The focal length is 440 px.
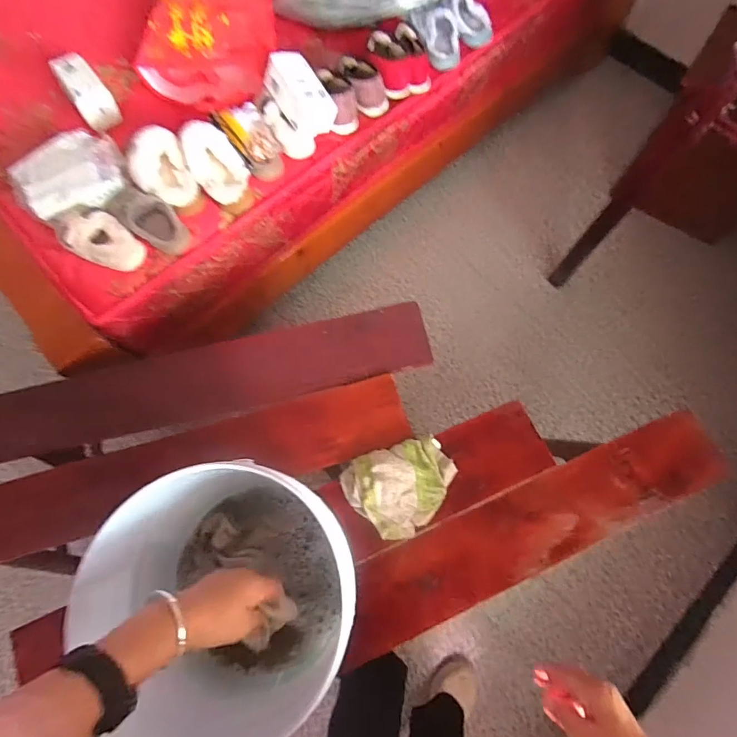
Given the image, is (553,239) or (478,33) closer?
(478,33)

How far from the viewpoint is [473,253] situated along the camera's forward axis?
159.9 cm

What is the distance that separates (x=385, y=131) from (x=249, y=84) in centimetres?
37.7

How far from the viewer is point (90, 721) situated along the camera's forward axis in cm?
31.8

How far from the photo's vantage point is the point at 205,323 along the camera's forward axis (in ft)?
4.044

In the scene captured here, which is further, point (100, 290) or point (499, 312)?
point (499, 312)

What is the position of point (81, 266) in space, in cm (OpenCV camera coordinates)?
(-69.2, -24.6, 105.7)

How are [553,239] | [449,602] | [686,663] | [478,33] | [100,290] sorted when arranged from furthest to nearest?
[553,239]
[478,33]
[686,663]
[100,290]
[449,602]

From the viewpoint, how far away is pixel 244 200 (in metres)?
1.058

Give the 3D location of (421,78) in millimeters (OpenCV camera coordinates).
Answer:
(142, -780, 1178)

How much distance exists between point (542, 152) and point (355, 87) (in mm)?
911

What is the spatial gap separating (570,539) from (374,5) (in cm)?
144.1

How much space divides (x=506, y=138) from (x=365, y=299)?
0.883 meters

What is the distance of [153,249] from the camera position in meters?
1.030

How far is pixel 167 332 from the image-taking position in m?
1.136

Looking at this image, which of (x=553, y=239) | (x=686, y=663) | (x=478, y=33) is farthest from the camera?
(x=553, y=239)

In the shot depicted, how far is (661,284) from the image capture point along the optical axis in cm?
146.1

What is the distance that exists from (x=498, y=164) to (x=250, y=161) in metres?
1.072

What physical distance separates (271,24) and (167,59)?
1.026ft

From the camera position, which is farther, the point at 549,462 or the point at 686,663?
the point at 686,663

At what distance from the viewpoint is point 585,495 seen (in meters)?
0.825

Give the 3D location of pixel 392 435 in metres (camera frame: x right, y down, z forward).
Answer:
(0.050, 0.139, 0.907)

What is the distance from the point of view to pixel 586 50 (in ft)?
6.178
